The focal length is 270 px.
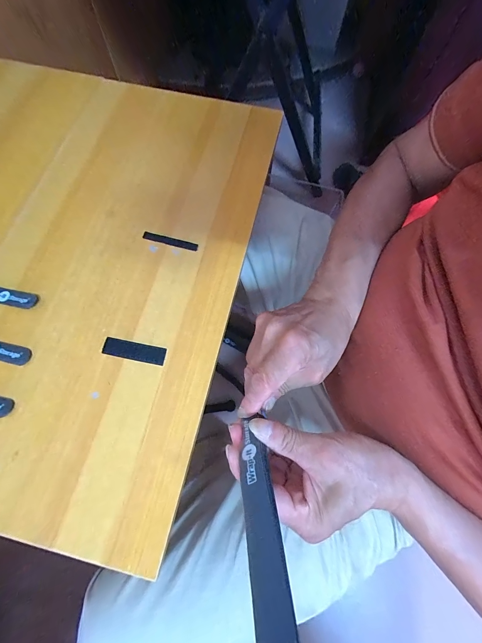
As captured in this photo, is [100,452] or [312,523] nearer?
[312,523]

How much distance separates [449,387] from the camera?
20.8 cm

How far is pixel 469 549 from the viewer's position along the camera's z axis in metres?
0.19

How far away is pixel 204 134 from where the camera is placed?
42.9cm

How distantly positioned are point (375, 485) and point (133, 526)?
0.21 meters

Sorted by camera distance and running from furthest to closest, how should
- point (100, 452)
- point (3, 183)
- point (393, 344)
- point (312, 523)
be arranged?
point (3, 183)
point (100, 452)
point (393, 344)
point (312, 523)

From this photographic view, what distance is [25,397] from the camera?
281 mm

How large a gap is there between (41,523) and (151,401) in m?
0.14

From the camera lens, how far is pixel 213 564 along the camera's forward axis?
256 mm

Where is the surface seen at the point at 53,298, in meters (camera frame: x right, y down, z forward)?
(-0.218, -0.027, 0.315)

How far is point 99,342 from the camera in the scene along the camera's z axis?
0.989 feet

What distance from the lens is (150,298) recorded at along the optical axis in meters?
0.32

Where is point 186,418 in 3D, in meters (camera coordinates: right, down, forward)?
(-0.056, 0.100, 0.281)

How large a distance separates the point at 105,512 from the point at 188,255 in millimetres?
280

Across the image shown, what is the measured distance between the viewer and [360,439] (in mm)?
213

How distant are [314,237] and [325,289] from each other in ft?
0.54

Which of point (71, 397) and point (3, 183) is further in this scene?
point (3, 183)

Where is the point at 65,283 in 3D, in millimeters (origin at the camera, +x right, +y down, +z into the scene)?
(-209, -45, 322)

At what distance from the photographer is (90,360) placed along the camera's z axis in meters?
0.29

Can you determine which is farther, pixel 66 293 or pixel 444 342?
pixel 66 293

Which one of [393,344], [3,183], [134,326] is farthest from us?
[3,183]

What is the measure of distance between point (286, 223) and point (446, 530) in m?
0.37

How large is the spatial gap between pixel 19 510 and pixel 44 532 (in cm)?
3.2
